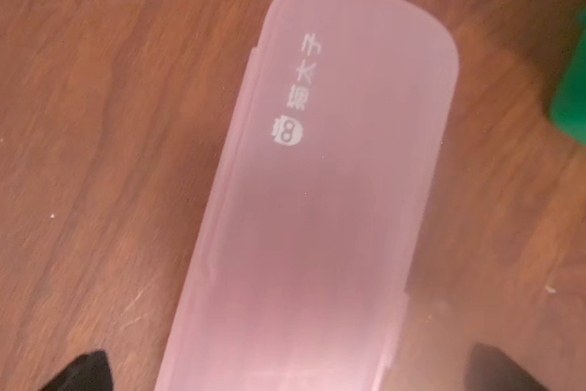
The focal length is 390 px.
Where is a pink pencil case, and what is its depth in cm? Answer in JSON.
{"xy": [294, 300], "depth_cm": 13.5}
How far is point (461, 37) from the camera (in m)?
0.158
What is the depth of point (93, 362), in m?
0.084
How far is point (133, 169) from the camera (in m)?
0.150
